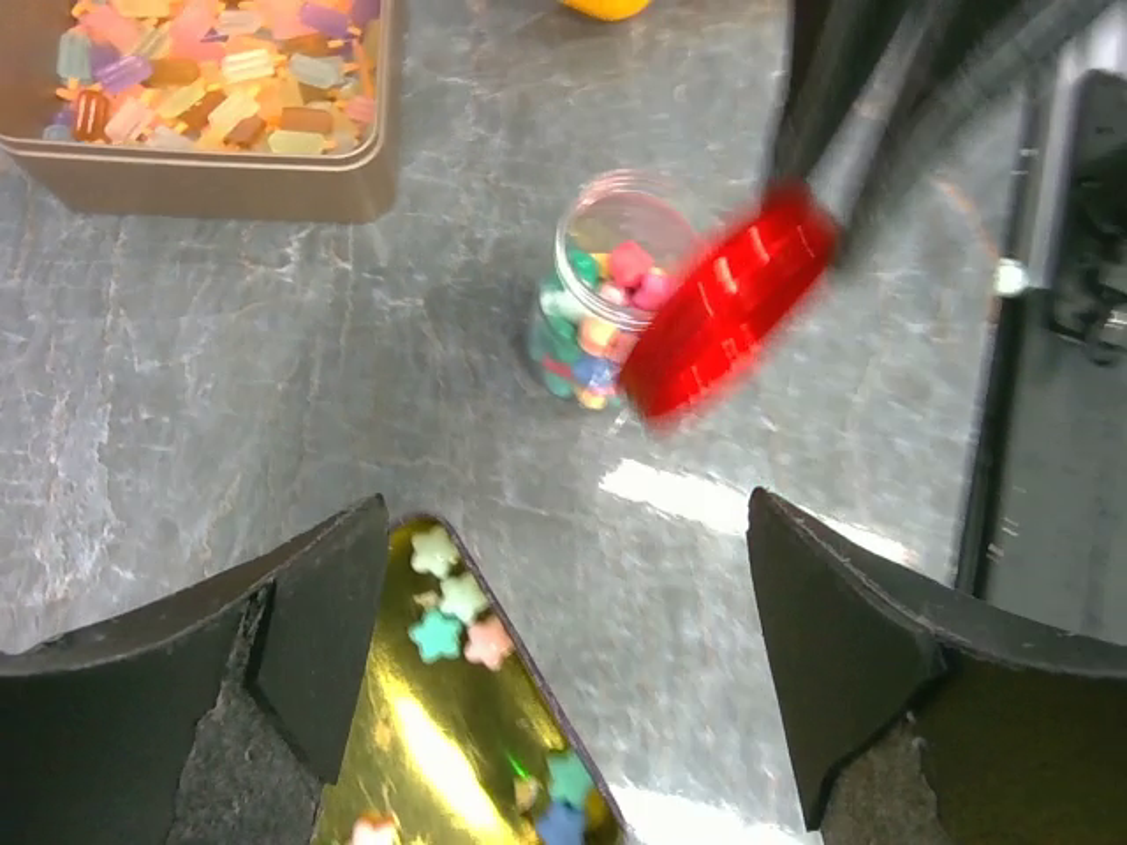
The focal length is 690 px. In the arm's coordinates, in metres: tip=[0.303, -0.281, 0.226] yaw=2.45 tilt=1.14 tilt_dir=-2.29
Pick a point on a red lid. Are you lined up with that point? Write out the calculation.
Red lid: pixel (749, 280)
Going straight down, the gripper lands at: (540, 568)
Gap right in the picture ≈ 0.033 m
Gap up in the picture ≈ 0.042 m
Picture right, in the arm's axes = (cos(yaw), sin(yaw)) = (cos(2.45), sin(2.45)) = (-0.770, 0.638)
Picture up, in the arm's axes = (-sin(yaw), cos(yaw)) = (-0.638, -0.770)
Move = gap right * picture right + gap up * picture up = 0.033 * (-0.770, 0.638) + 0.042 * (-0.638, -0.770) = (-0.052, -0.011) m
Goal = tip + move = (0.303, -0.281) + (-0.052, -0.011) = (0.251, -0.292) m
Length of the move = sqrt((-0.052)^2 + (-0.011)^2) = 0.053 m
Lined up (within 0.02 m)? 0.053 >= 0.02, so no
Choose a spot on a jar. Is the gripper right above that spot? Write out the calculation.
Jar: pixel (624, 236)
Going straight down, the gripper lands at: (540, 568)
Gap right in the picture ≈ 0.033 m
Gap up in the picture ≈ 0.140 m
Picture right, in the arm's axes = (cos(yaw), sin(yaw)) = (cos(2.45), sin(2.45)) = (-0.770, 0.638)
Picture up, in the arm's axes = (-sin(yaw), cos(yaw)) = (-0.638, -0.770)
Move = gap right * picture right + gap up * picture up = 0.033 * (-0.770, 0.638) + 0.140 * (-0.638, -0.770) = (-0.115, -0.087) m
Goal = tip + move = (0.303, -0.281) + (-0.115, -0.087) = (0.188, -0.368) m
Length of the move = sqrt((-0.115)^2 + (-0.087)^2) = 0.144 m
Lined up (within 0.02 m)? 0.144 >= 0.02, so no
